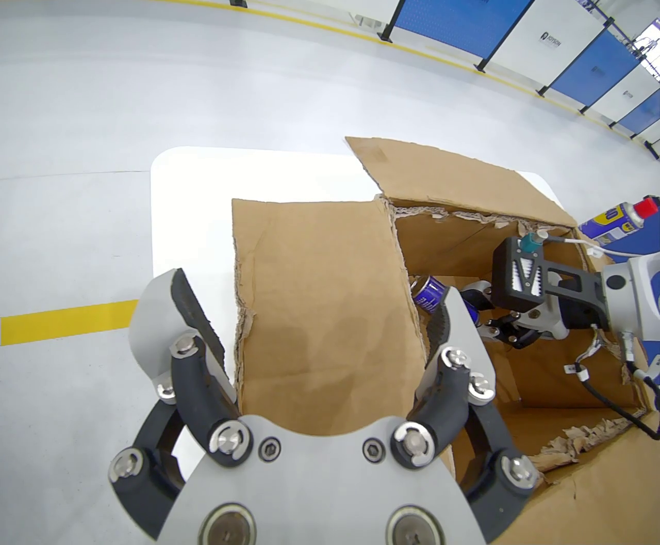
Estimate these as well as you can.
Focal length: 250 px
Which has the larger depth value, the spot at pixel <393, 259> or the spot at pixel <386, 353>?
The spot at pixel <393, 259>
If I'm looking through this camera, how far away is the spot at pixel <96, 252>?
88 cm
Seen from the camera, which is farther off, the spot at pixel <534, 319> or the spot at pixel <381, 69>?
The spot at pixel <381, 69>
For this image, determine the depth of the spot at pixel <403, 318>.
16 cm
Can you measure the spot at pixel <534, 319> to the spot at pixel <403, 318>?
21 cm
